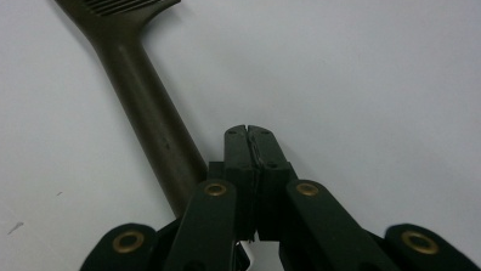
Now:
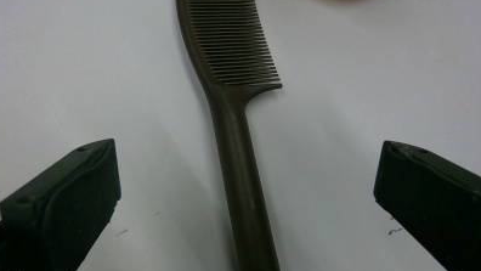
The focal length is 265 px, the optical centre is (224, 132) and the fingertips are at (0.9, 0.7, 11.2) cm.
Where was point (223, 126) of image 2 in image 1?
[112, 64]
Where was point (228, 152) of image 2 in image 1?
[125, 92]
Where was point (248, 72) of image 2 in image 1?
out of view
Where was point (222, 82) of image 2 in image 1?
[102, 15]
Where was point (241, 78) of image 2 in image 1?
[126, 5]
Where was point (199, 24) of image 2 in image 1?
out of view
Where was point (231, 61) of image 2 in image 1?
out of view
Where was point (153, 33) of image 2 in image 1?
out of view
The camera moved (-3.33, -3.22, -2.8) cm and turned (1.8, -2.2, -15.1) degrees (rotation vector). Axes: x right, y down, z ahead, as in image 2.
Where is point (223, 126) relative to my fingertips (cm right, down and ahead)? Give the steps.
Match in image 1: (112, 64)
Lens distortion: small
Corrected for the turn = (112, 64) rotated by (-1.8, 2.2, 15.1) degrees = (145, 49)
Disparity in x = 145 − 223 = -78 px
Pixels from centre = 145 − 224 = -79 px
Depth = (focal length × move right − pixels from centre × move ahead) ÷ disparity = (265 × (-3.33) − (-79) × (-2.8)) ÷ (-78) = (-882.45 − 221.2) ÷ (-78) = -1103.65 ÷ (-78) = 14.1 cm
Right of the camera = (x − centre x) × depth ÷ focal length = (223 − 224) × 14.1 ÷ 265 = -0.1 cm
Down from the camera = (y − centre y) × depth ÷ focal length = (126 − 132) × 14.1 ÷ 265 = -0.3 cm
From the fingertips = (right, down, depth) − fingertips = (-0.1, -0.3, 14.1) − (0.9, 0.7, 11.2) = (-1.0, -1.0, 2.9) cm
Would the fingertips close on that exact spot? no
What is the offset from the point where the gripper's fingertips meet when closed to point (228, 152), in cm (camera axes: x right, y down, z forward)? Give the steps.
Match in image 1: (125, 92)
Lens distortion: small
Corrected for the turn = (125, 92) rotated by (-1.8, 2.2, 15.1) degrees = (149, 78)
Disparity in x = 149 − 228 = -79 px
Pixels from centre = 149 − 224 = -75 px
Depth = (focal length × move right − pixels from centre × move ahead) ÷ disparity = (265 × (-3.33) − (-75) × (-2.8)) ÷ (-79) = (-882.45 − 210) ÷ (-79) = -1092.45 ÷ (-79) = 13.8 cm
Right of the camera = (x − centre x) × depth ÷ focal length = (228 − 224) × 13.8 ÷ 265 = 0.2 cm
Down from the camera = (y − centre y) × depth ÷ focal length = (152 − 132) × 13.8 ÷ 265 = 1.0 cm
From the fingertips = (right, down, depth) − fingertips = (0.2, 1.0, 13.8) − (0.9, 0.7, 11.2) = (-0.7, 0.3, 2.6) cm
Would the fingertips close on that exact spot? no
